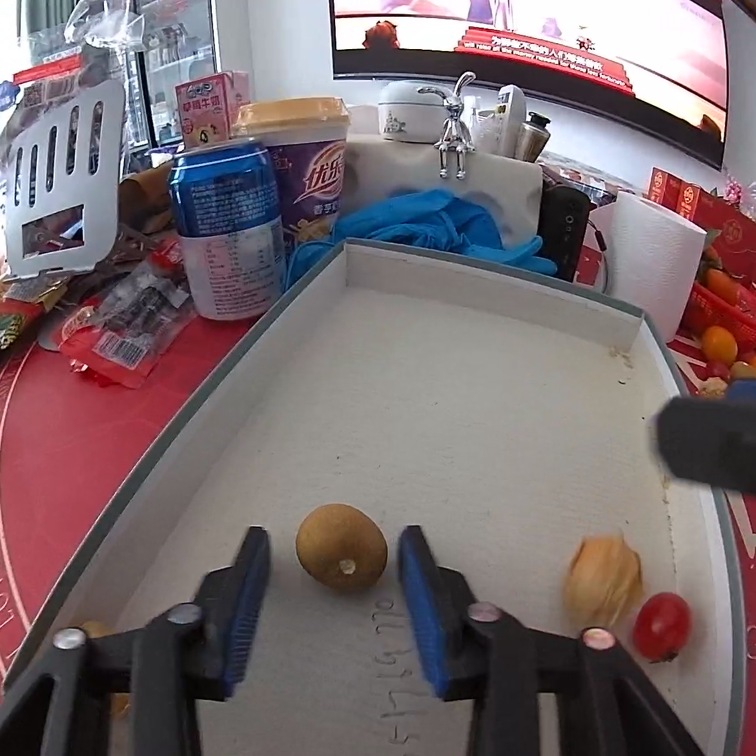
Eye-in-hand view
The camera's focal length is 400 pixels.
Any idea how wide the kiwi at (341, 547) is, in cm? Reply in plain English.
The physical width of the kiwi at (341, 547) comes out to 2.9 centimetres.
From where the camera stands, is the white tray at (472, 269) or the kiwi at (341, 547) closer? Reply in plain English.
Weighing the white tray at (472, 269) against the kiwi at (341, 547) for camera distance, the nearer is the kiwi.
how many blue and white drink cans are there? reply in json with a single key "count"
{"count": 1}
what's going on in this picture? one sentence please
a black gripper with blue pads reaches around a round brown fruit in a shallow white tray, on a cluttered red table with a tv on in the background.
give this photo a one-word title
fruit
